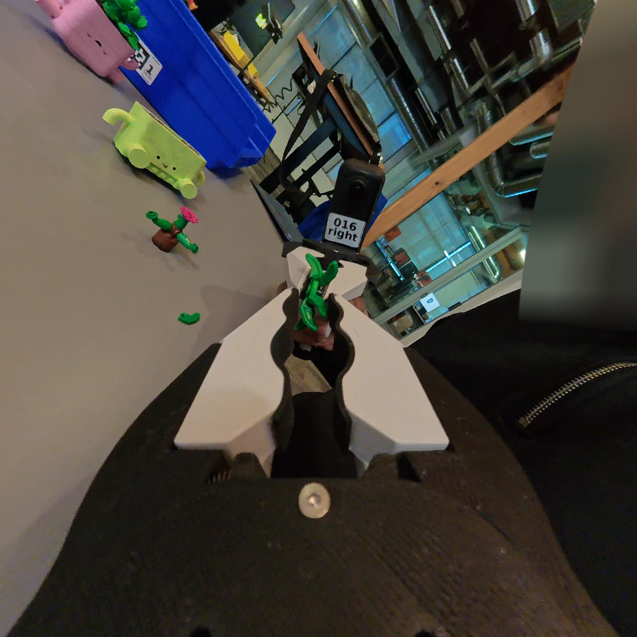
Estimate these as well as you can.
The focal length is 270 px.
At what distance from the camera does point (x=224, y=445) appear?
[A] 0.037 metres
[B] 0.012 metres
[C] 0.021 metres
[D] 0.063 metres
[D]

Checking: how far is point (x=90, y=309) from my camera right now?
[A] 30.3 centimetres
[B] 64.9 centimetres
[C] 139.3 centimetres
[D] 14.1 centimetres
[D]

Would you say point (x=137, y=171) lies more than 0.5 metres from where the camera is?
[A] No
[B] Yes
[A]

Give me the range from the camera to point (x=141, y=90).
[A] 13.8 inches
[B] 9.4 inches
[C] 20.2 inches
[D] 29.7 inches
[A]

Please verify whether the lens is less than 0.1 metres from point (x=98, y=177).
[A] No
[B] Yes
[A]

